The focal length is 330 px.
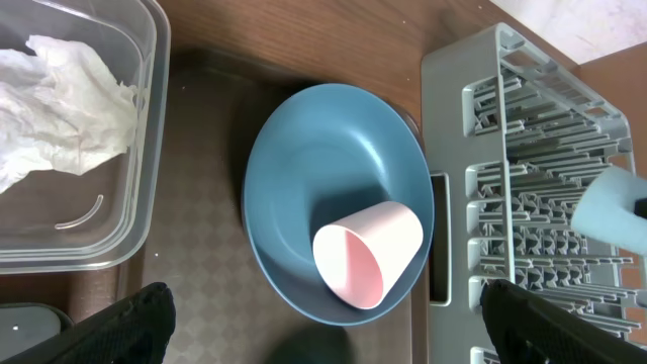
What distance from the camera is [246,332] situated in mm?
260

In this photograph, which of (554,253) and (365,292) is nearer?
(365,292)

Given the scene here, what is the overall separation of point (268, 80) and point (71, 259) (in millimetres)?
216

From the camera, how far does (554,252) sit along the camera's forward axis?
560mm

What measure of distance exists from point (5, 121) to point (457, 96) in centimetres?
39.0

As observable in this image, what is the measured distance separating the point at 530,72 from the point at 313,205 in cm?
36.5

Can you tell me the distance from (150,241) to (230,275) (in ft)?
0.214

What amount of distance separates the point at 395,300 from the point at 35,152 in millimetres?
271

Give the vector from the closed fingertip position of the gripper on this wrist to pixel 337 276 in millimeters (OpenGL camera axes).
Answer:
(11, -51, -201)

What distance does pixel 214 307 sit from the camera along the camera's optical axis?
0.815 ft

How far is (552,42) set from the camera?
0.709m

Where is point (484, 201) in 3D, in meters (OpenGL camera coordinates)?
(0.168, -0.020, -0.347)

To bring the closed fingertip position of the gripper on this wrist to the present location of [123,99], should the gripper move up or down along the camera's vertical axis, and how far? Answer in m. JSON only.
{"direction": "up", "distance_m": 0.077}

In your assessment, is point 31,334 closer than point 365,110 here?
Yes

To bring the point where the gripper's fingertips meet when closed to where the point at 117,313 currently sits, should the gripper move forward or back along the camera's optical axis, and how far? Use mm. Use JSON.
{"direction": "back", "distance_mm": 20}

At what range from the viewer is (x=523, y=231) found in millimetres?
506

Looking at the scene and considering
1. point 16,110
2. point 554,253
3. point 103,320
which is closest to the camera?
point 103,320

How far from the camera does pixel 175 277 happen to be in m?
0.235

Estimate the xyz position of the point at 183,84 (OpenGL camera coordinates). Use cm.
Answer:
(-11.1, 7.6, -25.5)

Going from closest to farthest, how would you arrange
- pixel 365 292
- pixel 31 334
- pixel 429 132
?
1. pixel 31 334
2. pixel 365 292
3. pixel 429 132

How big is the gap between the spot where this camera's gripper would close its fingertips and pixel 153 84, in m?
0.128

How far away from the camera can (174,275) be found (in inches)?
9.24

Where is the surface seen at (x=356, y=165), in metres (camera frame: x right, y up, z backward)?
(0.031, 0.018, -0.343)

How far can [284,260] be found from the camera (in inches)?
11.05

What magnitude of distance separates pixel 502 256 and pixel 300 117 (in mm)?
242

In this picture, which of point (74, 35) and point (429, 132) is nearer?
point (74, 35)

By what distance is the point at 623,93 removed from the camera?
720 mm
